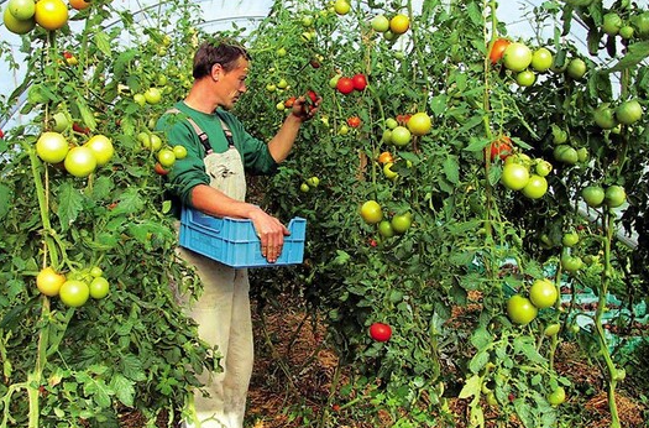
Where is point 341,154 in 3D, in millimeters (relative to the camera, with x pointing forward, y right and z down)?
(3110, 73, -253)

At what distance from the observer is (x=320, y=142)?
3.26 m

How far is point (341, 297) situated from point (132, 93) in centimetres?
88

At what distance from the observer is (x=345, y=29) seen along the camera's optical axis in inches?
137

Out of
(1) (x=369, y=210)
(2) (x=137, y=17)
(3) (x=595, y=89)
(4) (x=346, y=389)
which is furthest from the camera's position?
(2) (x=137, y=17)

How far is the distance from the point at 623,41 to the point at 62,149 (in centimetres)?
133

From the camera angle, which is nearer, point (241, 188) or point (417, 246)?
point (417, 246)

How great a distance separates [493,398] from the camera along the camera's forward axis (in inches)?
73.9

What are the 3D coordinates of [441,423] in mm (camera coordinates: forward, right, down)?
(2163, 345, 615)

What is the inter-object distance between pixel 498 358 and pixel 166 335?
0.87m

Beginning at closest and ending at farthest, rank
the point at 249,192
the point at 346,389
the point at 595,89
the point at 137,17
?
the point at 595,89 → the point at 346,389 → the point at 249,192 → the point at 137,17

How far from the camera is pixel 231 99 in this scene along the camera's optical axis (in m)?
2.71

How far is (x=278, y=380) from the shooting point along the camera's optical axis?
3.87 meters

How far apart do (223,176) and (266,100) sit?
4.07ft

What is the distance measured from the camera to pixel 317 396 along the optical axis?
145 inches

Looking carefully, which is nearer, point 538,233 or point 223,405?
point 538,233

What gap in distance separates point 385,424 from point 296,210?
3.42ft

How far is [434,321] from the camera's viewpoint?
7.06 feet

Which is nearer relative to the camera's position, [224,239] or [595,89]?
[595,89]

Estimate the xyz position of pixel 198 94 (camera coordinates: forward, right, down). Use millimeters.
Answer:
(2683, -460, -435)

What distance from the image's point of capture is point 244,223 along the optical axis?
7.31ft

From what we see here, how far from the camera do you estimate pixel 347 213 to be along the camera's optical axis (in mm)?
2686

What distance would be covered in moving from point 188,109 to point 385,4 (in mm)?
787
